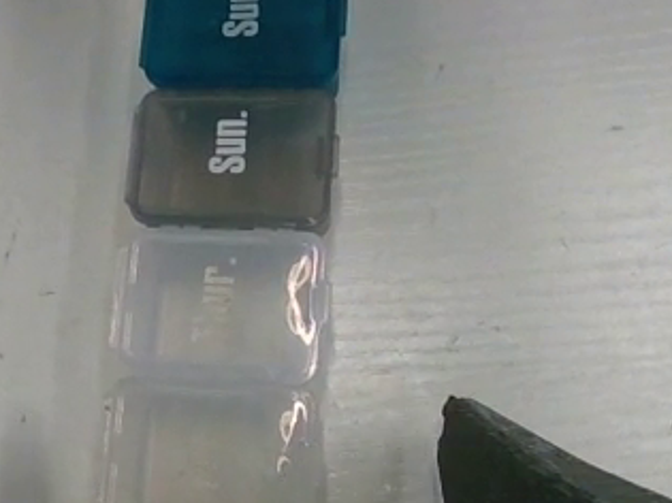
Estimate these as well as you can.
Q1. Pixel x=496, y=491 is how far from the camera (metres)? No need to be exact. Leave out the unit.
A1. 0.12

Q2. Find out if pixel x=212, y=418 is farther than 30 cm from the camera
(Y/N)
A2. N

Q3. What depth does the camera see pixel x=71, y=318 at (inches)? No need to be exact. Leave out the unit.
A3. 7

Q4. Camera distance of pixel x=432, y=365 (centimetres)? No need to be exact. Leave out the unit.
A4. 17

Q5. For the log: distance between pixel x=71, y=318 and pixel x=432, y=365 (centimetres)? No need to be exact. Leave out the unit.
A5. 8

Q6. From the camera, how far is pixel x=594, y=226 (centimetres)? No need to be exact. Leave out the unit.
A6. 18

